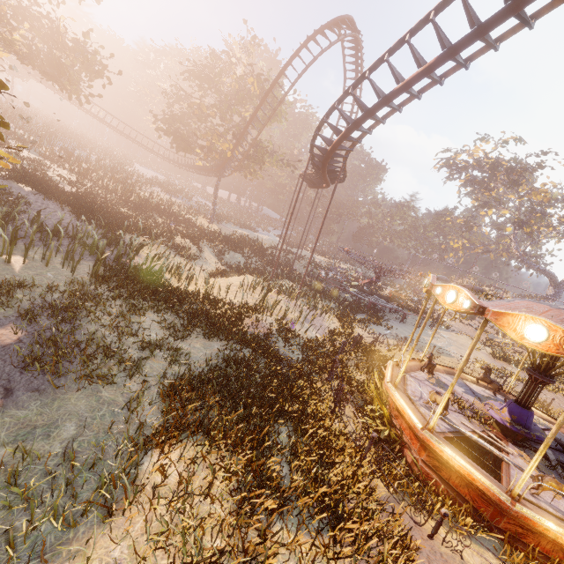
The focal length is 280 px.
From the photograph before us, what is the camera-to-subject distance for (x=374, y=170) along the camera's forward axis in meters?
77.8

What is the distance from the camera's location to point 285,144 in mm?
78688

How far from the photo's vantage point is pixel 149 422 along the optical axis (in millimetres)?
5070

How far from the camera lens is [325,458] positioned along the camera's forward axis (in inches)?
240

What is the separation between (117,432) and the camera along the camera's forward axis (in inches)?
189

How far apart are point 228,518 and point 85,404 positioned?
10.7ft

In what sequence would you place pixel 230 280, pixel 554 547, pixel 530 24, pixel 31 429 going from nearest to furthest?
pixel 31 429, pixel 554 547, pixel 530 24, pixel 230 280

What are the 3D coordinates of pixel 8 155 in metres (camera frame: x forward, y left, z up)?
(4.58, 4.45, 2.05)

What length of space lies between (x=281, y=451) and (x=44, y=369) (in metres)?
5.00

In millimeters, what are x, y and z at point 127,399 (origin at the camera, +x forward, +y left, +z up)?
(5602, 3072, -2337)

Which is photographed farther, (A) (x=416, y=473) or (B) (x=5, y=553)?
(A) (x=416, y=473)

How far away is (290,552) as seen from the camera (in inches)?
148

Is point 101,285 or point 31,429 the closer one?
point 31,429

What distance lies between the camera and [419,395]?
955cm

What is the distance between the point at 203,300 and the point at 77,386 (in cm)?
752

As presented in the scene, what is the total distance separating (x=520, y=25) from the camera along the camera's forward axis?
8.71 meters

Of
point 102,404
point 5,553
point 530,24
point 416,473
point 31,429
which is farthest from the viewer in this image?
point 530,24

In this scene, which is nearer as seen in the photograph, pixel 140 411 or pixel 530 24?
pixel 140 411

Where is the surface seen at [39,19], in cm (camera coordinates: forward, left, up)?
(1623, 1398, 1509)

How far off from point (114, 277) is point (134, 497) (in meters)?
8.43

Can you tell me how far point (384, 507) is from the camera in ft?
19.6

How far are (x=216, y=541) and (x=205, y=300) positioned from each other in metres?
9.71

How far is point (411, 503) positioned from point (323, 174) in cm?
1645
